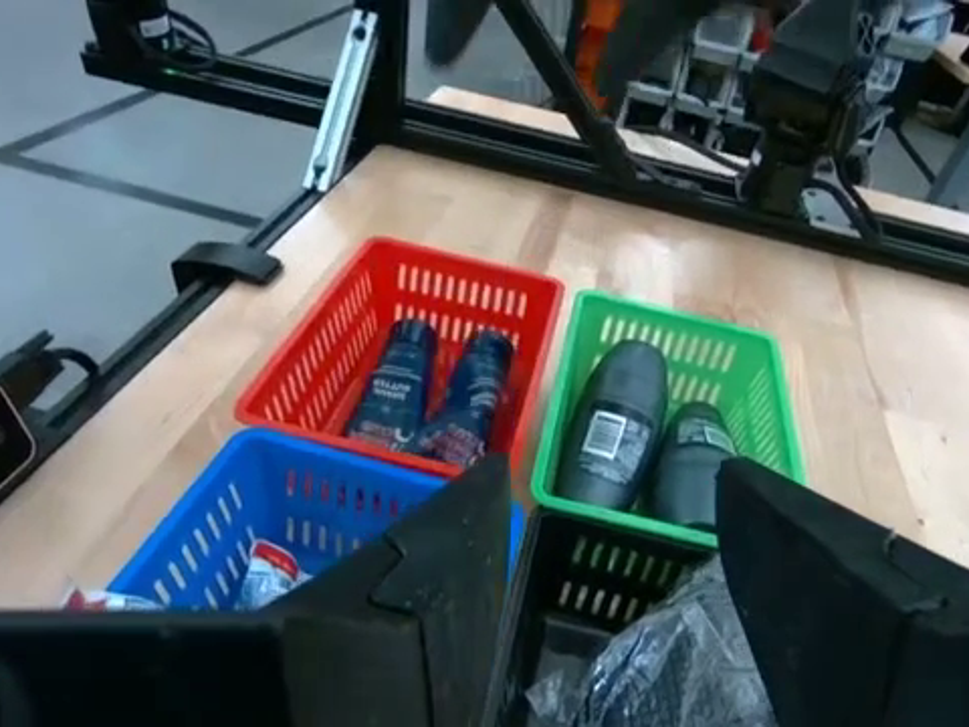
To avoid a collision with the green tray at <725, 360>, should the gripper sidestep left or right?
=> Left.
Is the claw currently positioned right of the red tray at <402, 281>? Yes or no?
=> Yes.
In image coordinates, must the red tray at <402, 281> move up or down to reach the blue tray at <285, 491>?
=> Down.
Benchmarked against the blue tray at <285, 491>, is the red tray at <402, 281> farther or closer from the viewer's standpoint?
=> Farther.
